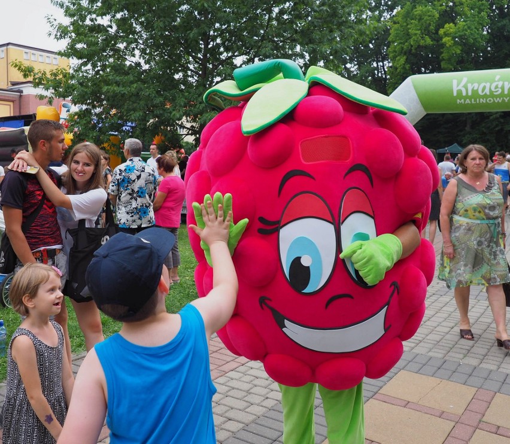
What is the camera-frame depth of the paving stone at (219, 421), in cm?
360.4
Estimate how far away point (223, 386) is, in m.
4.12
